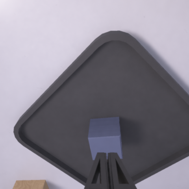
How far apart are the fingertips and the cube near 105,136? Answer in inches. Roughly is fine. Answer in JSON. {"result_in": 6}
